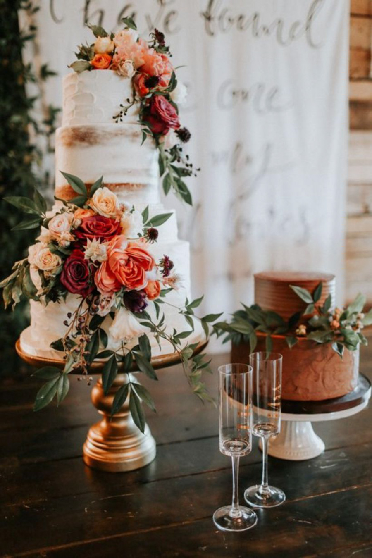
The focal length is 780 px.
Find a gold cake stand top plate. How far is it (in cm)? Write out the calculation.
Location: (101, 363)
Edges: (22, 358), (206, 345)
Apparent size = √((206 - 22)² + (358 - 345)²) = 184 px
Actual size ≈ 31.1 cm
Depth = focal length × actual size / apparent size = 780 × 31.1 / 184 = 131.8 cm
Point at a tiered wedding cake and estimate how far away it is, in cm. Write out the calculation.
Location: (121, 177)
Edges: (103, 70), (116, 344)
Apparent size = √((116 - 103)² + (344 - 70)²) = 274 px
Actual size ≈ 48.4 cm
Depth = focal length × actual size / apparent size = 780 × 48.4 / 274 = 137.8 cm
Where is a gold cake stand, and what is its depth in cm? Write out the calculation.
Location: (118, 428)
Edges: (91, 364), (136, 468)
Apparent size = √((136 - 91)² + (468 - 364)²) = 113 px
Actual size ≈ 19.6 cm
Depth = focal length × actual size / apparent size = 780 × 19.6 / 113 = 135.3 cm
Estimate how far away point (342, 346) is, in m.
1.30
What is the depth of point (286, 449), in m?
1.34
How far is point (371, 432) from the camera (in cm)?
143.6
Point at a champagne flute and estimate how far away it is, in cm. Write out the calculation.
Location: (234, 439)
Edges: (234, 529), (236, 363)
Apparent size = √((236 - 234)² + (529 - 363)²) = 166 px
Actual size ≈ 24.2 cm
Depth = focal length × actual size / apparent size = 780 × 24.2 / 166 = 113.7 cm
